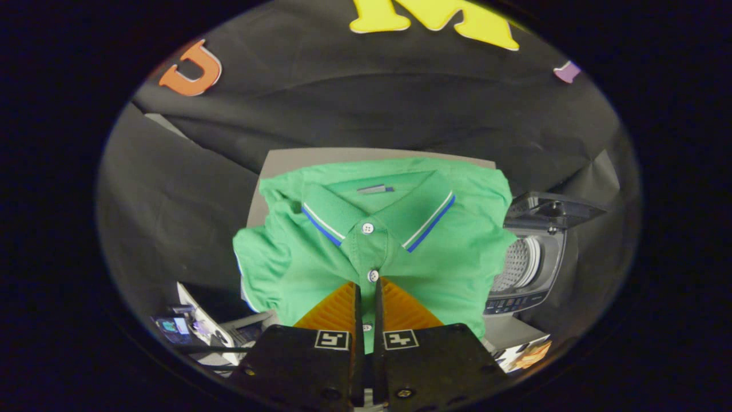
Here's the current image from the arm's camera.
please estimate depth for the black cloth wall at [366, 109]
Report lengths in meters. 0.554
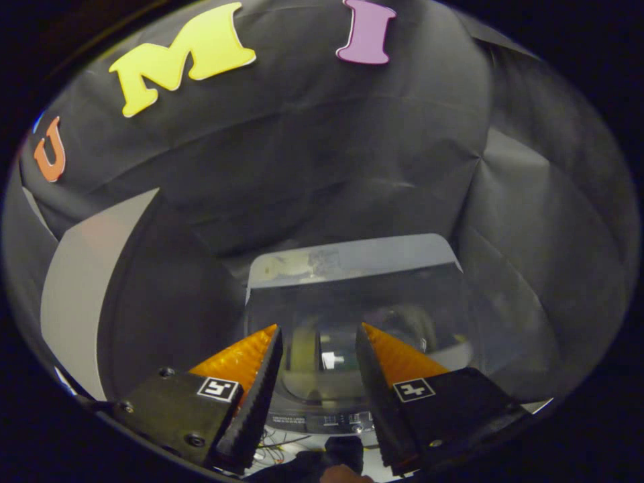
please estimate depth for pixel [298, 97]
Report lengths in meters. 0.422
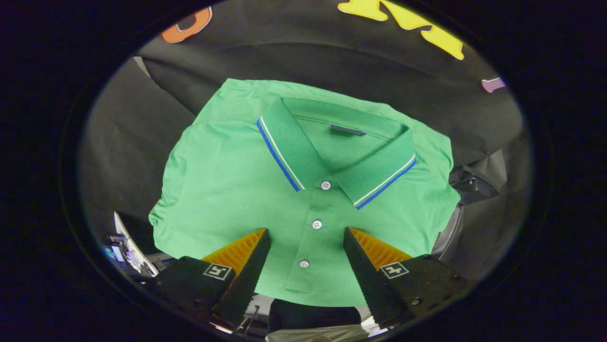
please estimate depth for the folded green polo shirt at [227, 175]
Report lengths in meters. 0.138
